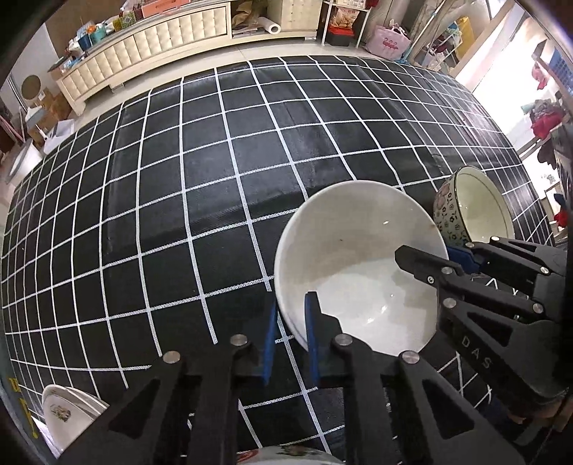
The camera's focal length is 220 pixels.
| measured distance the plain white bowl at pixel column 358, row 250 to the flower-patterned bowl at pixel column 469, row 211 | 16 centimeters |
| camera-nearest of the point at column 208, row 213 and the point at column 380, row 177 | the point at column 208, row 213 |
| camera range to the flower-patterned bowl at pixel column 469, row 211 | 19 centimeters |
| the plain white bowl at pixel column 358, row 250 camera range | 16 centimeters |
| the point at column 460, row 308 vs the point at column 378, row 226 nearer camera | the point at column 460, row 308 |
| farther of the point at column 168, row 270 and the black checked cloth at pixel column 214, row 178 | the black checked cloth at pixel column 214, row 178 |
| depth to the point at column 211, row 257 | 16 centimeters |
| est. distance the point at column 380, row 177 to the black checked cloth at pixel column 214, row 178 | 16 centimeters |
